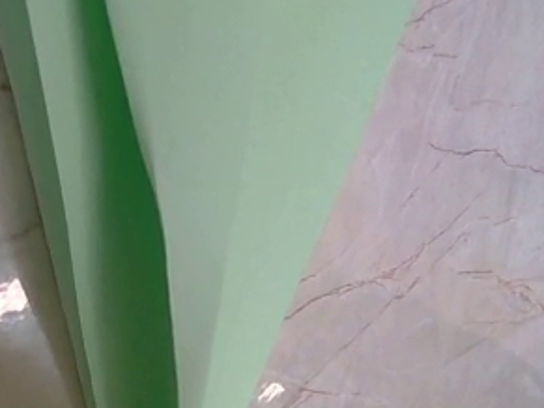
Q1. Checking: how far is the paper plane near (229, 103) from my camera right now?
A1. 8.5 centimeters

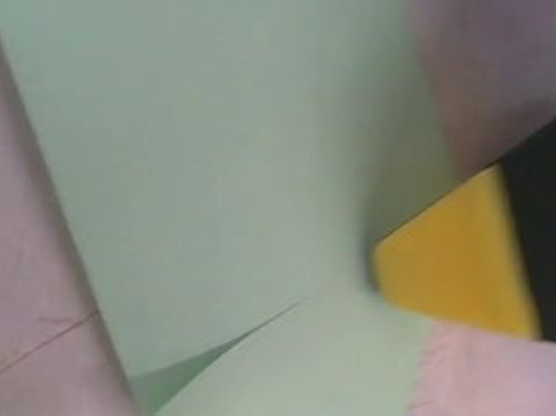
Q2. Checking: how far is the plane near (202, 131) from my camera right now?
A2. 15.8 centimeters

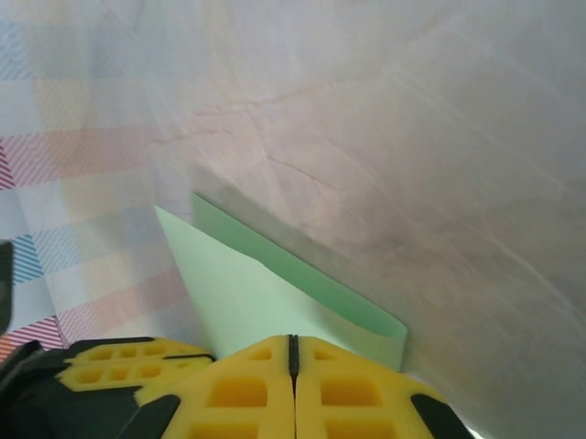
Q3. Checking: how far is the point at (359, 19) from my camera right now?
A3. 7.3 centimeters

